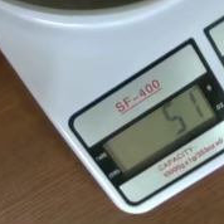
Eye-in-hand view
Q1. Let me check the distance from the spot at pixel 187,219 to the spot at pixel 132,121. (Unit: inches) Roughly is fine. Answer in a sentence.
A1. The spot at pixel 187,219 and the spot at pixel 132,121 sit about 3 in from each other.

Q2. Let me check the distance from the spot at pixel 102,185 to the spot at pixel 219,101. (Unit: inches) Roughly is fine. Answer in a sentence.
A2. The spot at pixel 102,185 and the spot at pixel 219,101 sit about 3 in from each other.

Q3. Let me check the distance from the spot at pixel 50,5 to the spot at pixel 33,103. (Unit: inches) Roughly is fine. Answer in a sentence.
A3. The spot at pixel 50,5 and the spot at pixel 33,103 sit about 4 in from each other.

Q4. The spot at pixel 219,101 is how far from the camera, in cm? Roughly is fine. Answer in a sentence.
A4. The spot at pixel 219,101 is at a depth of 19 cm.

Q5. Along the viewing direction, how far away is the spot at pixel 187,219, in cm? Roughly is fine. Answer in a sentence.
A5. The camera is separated from the spot at pixel 187,219 by 22 cm.

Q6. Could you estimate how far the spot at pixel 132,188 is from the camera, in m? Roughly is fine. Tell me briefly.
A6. The depth of the spot at pixel 132,188 is 0.20 m.

